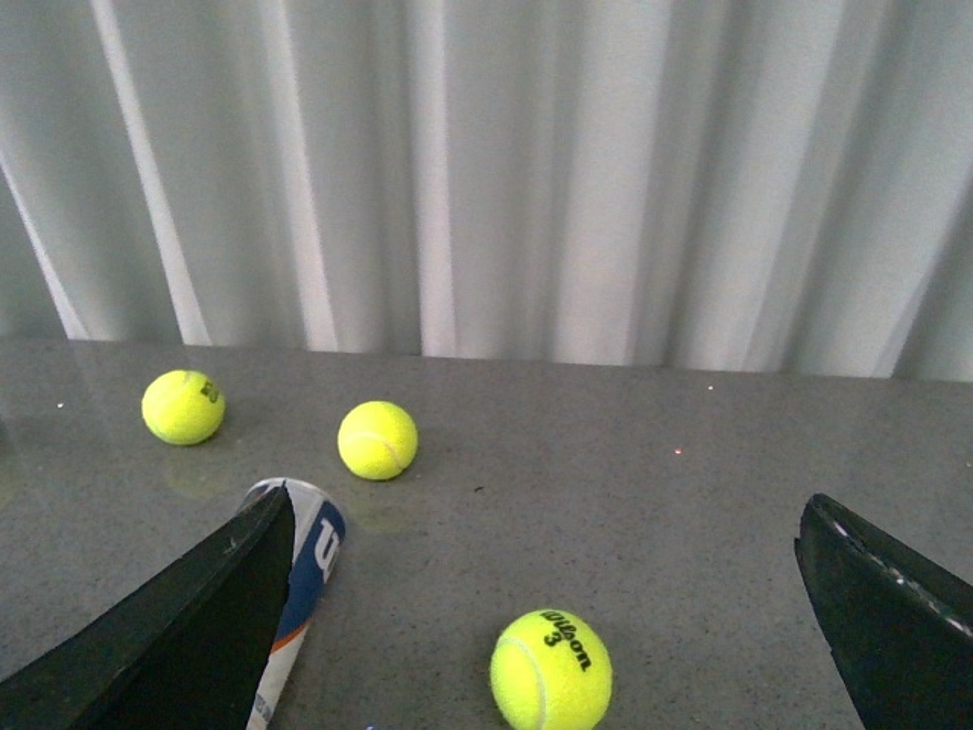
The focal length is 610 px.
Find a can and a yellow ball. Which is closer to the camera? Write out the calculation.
Can: at (303, 577), depth ≈ 38.4 cm
Yellow ball: at (552, 668), depth ≈ 31.9 cm
Compare the depths: 31.9 < 38.4
Closer to the camera: yellow ball
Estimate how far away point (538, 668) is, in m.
0.320
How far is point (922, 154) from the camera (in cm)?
59.2
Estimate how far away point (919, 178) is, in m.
0.602
